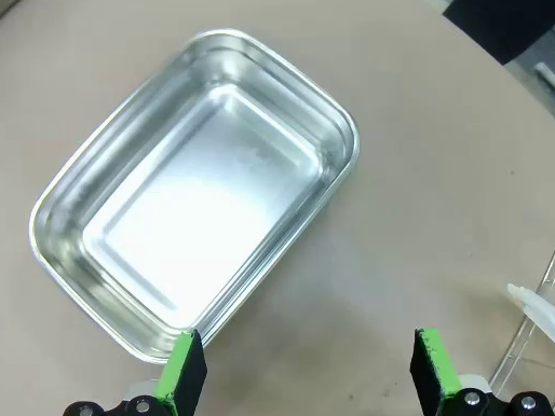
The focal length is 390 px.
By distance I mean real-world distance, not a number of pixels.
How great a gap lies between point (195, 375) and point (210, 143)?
7.06 inches

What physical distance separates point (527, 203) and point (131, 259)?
31.8cm

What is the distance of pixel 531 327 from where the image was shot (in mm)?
267

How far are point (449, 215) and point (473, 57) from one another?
0.16 meters

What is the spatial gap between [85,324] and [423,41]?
0.35m

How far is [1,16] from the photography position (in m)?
0.28

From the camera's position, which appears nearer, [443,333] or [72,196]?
[72,196]

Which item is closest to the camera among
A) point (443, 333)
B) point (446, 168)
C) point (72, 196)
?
point (72, 196)

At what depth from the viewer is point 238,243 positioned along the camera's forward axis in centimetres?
25.9

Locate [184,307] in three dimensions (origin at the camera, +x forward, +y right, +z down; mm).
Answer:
(247, -62, 66)

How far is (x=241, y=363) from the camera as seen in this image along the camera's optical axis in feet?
0.80

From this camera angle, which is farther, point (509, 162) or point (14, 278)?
point (509, 162)

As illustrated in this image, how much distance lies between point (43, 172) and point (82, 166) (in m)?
0.07

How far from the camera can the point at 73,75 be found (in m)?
0.27

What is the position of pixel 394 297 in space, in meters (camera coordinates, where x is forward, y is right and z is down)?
(0.262, 0.083, 0.063)

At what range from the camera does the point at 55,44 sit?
0.907ft

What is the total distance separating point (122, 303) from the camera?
0.801 ft

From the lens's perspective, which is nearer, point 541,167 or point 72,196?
point 72,196

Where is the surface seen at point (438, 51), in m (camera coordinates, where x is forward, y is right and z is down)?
(0.307, 0.142, -0.140)

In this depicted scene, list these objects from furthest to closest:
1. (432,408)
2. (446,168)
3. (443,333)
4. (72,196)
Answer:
1. (446,168)
2. (443,333)
3. (72,196)
4. (432,408)

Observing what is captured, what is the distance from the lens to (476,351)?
260mm

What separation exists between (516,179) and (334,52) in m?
0.19

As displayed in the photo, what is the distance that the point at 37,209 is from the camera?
0.636 ft
